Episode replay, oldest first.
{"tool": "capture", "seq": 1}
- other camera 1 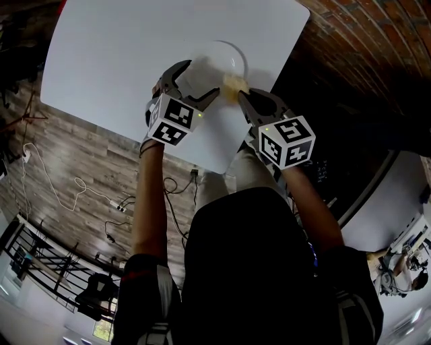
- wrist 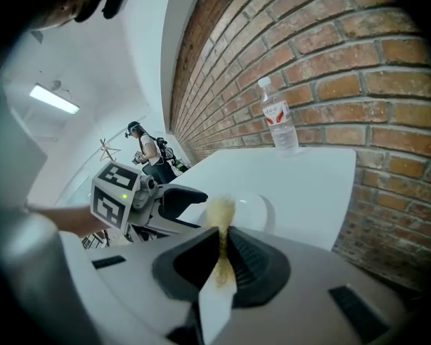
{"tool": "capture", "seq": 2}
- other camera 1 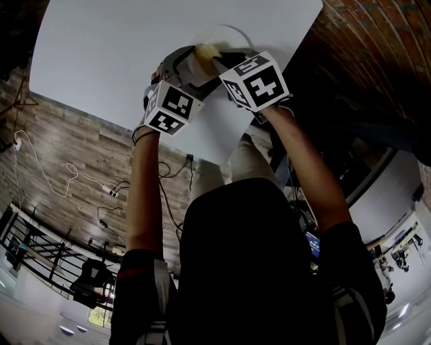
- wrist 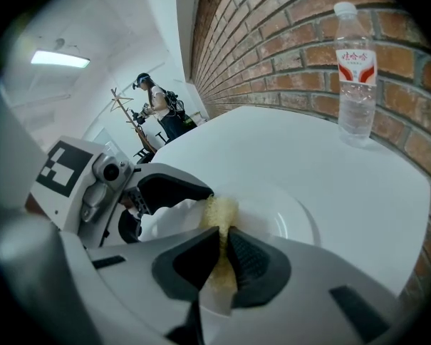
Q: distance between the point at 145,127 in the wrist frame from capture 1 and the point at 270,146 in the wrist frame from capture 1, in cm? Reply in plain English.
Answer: Taking depth into account, the point at 145,127 in the wrist frame from capture 1 and the point at 270,146 in the wrist frame from capture 1 are 306.9 centimeters apart.
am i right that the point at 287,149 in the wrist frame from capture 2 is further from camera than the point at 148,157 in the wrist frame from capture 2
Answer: No.
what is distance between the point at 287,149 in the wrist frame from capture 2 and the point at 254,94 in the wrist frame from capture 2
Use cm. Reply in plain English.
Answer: The estimated distance from the point at 254,94 in the wrist frame from capture 2 to the point at 287,149 in the wrist frame from capture 2 is 41.6 centimeters.
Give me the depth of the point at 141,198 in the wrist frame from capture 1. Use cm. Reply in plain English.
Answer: The point at 141,198 in the wrist frame from capture 1 appears at a camera distance of 15.2 centimeters.
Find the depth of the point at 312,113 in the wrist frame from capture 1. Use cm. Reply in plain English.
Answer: The point at 312,113 in the wrist frame from capture 1 appears at a camera distance of 20.2 centimeters.
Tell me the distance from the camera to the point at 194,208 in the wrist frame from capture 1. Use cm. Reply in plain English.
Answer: The distance between the lens and the point at 194,208 in the wrist frame from capture 1 is 30.6 centimeters.
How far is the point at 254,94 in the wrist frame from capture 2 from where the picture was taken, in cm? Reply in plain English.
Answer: The point at 254,94 in the wrist frame from capture 2 has a depth from the camera of 42.4 centimeters.
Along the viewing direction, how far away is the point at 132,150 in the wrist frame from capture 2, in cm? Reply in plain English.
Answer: The point at 132,150 in the wrist frame from capture 2 lies at roughly 265.4 centimeters from the camera.
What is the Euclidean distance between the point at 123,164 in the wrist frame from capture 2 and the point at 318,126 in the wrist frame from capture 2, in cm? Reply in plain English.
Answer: Measured point to point, the point at 123,164 in the wrist frame from capture 2 and the point at 318,126 in the wrist frame from capture 2 are 36.5 centimeters apart.
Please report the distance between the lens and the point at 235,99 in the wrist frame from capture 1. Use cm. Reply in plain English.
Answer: Measured from the camera, the point at 235,99 in the wrist frame from capture 1 is 40.2 centimeters away.
